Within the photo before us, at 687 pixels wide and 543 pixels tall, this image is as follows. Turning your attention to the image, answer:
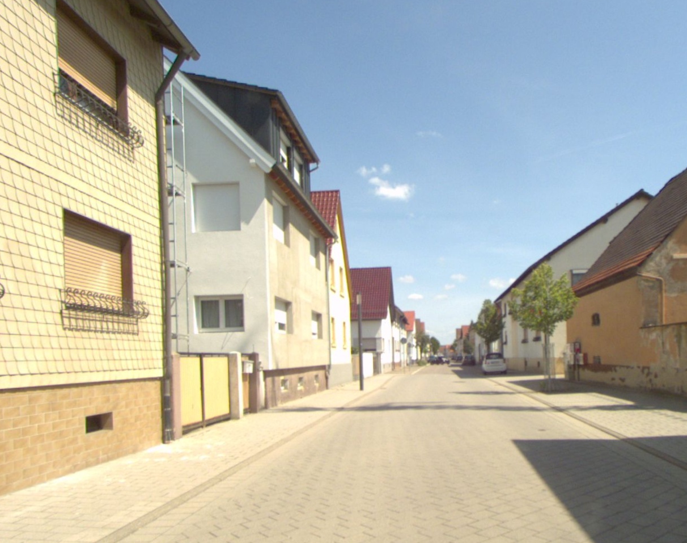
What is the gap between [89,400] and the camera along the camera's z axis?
7.52 metres

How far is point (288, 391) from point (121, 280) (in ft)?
31.0

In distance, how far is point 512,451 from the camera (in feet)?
25.3

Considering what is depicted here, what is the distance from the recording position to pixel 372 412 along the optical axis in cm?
1466

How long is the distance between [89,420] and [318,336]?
1510 centimetres

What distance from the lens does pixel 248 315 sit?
15204 millimetres

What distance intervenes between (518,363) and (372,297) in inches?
569

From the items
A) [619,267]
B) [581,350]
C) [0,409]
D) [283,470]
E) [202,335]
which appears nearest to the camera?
[0,409]

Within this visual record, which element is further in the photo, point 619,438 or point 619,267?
point 619,267

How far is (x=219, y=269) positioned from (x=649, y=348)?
13.6 metres

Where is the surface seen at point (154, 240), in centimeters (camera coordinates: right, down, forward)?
(-325, -46, 961)

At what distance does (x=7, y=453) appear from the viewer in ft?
19.8

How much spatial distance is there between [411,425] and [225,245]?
7763 millimetres

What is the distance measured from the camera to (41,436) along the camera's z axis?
6556 millimetres

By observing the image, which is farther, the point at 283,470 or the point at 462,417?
the point at 462,417

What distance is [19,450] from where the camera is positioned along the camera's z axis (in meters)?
6.20

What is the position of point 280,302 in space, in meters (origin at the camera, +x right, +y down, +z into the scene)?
(-1.91, 1.05, 16.69)

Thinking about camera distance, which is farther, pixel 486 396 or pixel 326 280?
pixel 326 280

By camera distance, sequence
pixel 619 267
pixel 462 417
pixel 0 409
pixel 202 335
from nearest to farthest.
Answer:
pixel 0 409 → pixel 462 417 → pixel 202 335 → pixel 619 267

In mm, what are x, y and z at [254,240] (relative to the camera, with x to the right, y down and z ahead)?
(-2474, -772, 15450)

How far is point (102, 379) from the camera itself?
7794 millimetres

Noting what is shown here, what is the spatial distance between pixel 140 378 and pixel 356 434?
14.6 ft

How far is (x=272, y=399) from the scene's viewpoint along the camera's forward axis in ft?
50.5
